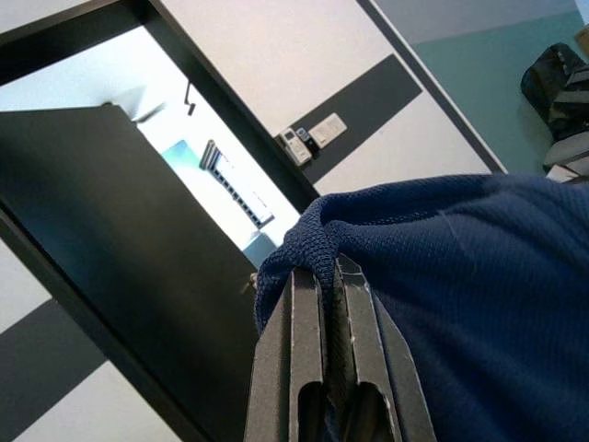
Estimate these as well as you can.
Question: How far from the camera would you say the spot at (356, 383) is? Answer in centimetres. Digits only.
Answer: 6.8

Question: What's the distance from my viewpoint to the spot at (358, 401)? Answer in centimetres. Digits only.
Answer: 6.9

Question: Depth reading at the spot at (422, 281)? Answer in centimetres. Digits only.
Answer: 10.4

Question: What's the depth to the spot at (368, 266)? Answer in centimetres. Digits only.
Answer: 10.6

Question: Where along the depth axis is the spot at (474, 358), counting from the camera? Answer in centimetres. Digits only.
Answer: 9.6

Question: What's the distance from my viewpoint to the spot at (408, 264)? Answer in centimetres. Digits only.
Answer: 10.5

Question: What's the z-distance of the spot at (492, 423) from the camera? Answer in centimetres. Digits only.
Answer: 9.0

